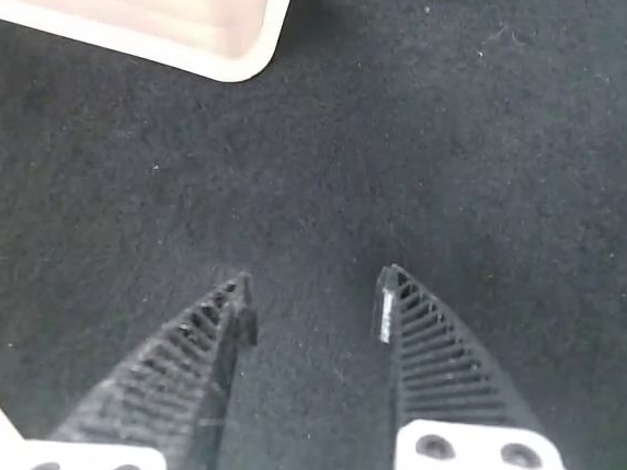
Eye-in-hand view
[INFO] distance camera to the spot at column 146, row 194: 7.7 inches
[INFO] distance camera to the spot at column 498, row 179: 8.0 inches
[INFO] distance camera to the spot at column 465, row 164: 8.0 inches
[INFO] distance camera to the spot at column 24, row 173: 7.6 inches
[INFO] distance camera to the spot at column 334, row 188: 7.8 inches
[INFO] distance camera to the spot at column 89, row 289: 7.5 inches
